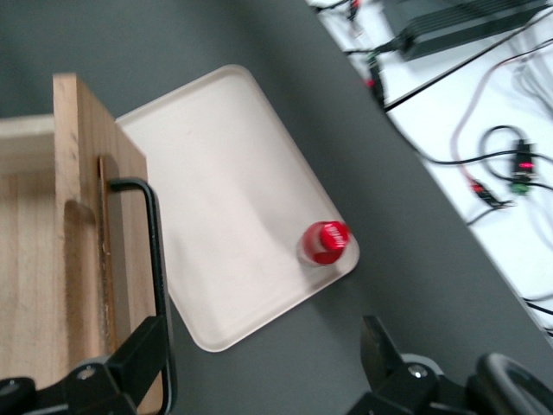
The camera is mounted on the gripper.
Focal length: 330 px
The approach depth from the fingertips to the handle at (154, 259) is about 2 in.
